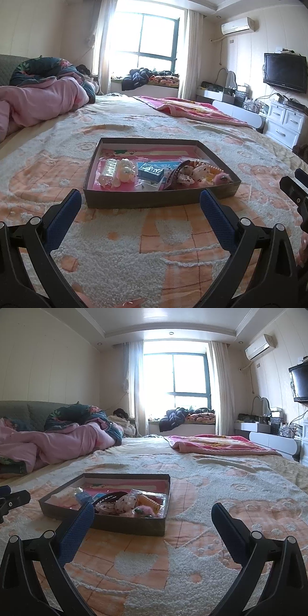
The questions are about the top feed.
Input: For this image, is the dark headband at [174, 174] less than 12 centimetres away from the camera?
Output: no
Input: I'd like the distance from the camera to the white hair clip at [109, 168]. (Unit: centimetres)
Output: about 25.6 centimetres
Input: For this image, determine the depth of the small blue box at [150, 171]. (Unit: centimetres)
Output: about 25.8 centimetres
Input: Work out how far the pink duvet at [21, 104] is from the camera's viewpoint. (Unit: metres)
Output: about 0.409 metres
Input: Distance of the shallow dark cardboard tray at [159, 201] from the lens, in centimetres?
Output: about 22.8 centimetres
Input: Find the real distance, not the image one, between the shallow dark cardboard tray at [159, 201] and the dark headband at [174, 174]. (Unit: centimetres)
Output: about 6.2 centimetres
